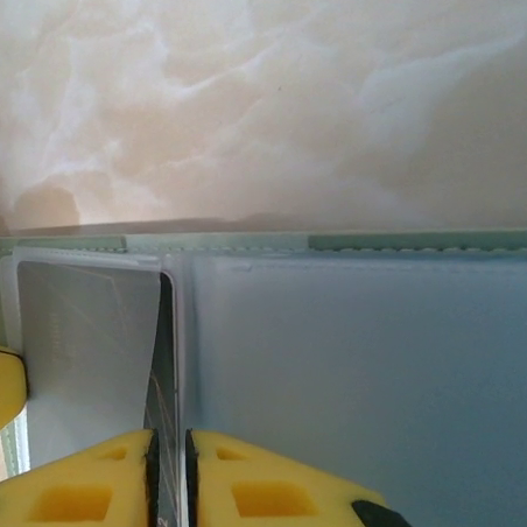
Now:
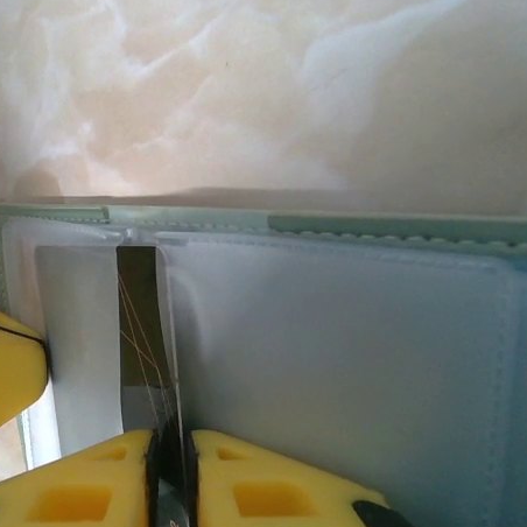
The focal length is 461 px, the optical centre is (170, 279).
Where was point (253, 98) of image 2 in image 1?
[306, 120]
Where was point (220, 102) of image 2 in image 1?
[271, 123]
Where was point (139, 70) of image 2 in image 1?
[180, 90]
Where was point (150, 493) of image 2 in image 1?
on the gripper
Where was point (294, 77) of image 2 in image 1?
[350, 102]
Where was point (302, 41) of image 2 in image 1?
[360, 71]
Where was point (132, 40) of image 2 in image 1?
[173, 62]
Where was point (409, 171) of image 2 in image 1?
[464, 188]
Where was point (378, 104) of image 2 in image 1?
[434, 128]
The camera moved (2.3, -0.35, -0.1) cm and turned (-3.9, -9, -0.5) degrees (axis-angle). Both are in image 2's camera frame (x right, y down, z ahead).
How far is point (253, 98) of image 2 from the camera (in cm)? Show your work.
Match in image 1: (306, 120)
Lens distortion: small
Corrected for the turn = (306, 120) rotated by (3.9, 9, 0.5) degrees = (396, 74)
Parallax in x = 396 - 253 = 143 px
Pixels from centre = 396 - 170 = 226 px
Depth = (focal length × move right - pixels from centre × move ahead) / parallax = (461 × 2.3 - 226 × (-0.1)) / 143 = (1060.3 - (-22.6)) / 143 = 1082.9 / 143 = 7.6 cm
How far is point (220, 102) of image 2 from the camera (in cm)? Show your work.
Match in image 1: (271, 123)
Lens distortion: small
Corrected for the turn = (271, 123) rotated by (3.9, 9, 0.5) degrees = (356, 80)
Parallax in x = 356 - 220 = 136 px
Pixels from centre = 356 - 170 = 186 px
Depth = (focal length × move right - pixels from centre × move ahead) / parallax = (461 × 2.3 - 186 × (-0.1)) / 136 = (1060.3 - (-18.6)) / 136 = 1078.9 / 136 = 7.9 cm
